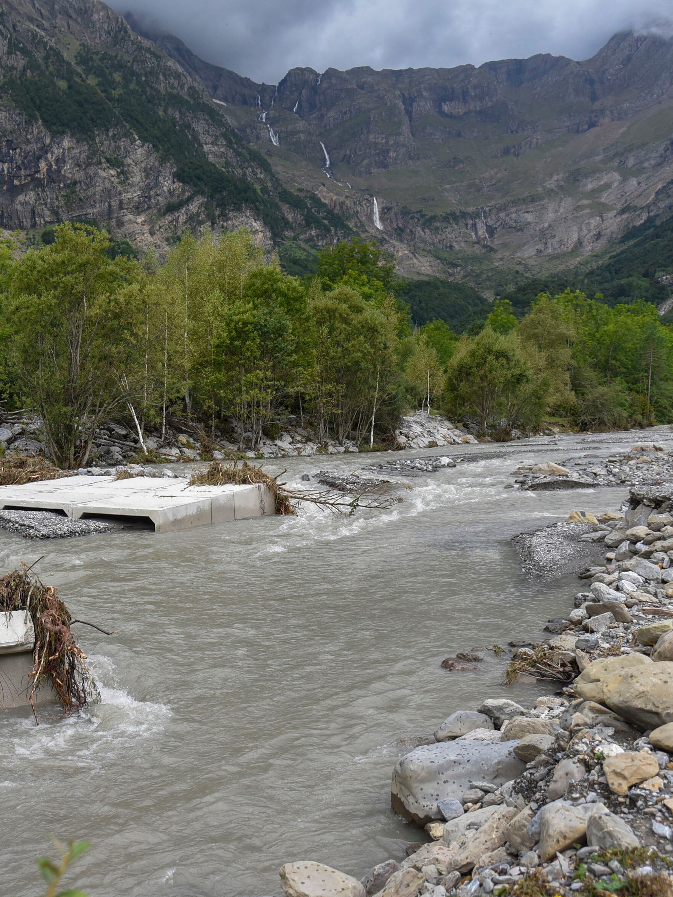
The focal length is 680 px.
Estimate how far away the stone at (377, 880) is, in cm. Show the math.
Opposite edges: (366, 893), (398, 862)
Physical size ≈ 26.1 cm
Size in the image = √((398 − 366)² + (893 − 862)²) = 45 px
Depth = focal length × physical size ÷ size in the image = 680 × 26.1 ÷ 45 = 394.4 cm
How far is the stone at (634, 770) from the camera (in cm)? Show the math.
Opposite edges: (606, 779), (658, 762)
Physical size ≈ 29.0 cm
Size in the image = √((658 − 606)² + (779 − 762)²) = 55 px
Depth = focal length × physical size ÷ size in the image = 680 × 29.0 ÷ 55 = 358.5 cm
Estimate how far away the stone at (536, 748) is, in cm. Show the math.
Opposite edges: (517, 757), (550, 734)
Physical size ≈ 26.7 cm
Size in the image = √((550 − 517)² + (757 − 734)²) = 40 px
Depth = focal length × physical size ÷ size in the image = 680 × 26.7 ÷ 40 = 453.9 cm
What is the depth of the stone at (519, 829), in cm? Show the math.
Opposite edges: (527, 806), (527, 850)
Physical size ≈ 23.2 cm
Size in the image = 850 − 806 = 44 px
Depth = focal length × physical size ÷ size in the image = 680 × 23.2 ÷ 44 = 358.5 cm
